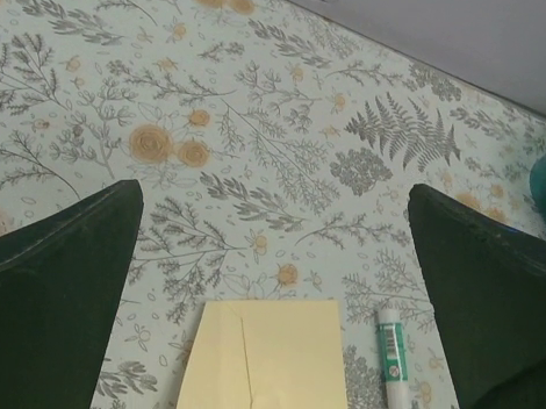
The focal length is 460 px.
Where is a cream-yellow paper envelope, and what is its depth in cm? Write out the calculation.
Position in the image: (265, 354)
Edge pixels: (189, 356), (342, 356)
Span in pixels = 342 - 189 = 153 px
Physical span ~ 13.4 cm
Distance from the camera = focal length * physical span / span in pixels = 460 * 13.4 / 153 = 40.3 cm
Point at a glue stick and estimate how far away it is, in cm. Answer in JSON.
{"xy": [388, 318], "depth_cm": 41.7}
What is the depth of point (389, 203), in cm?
48.9
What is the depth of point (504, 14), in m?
0.536
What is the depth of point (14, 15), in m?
0.434
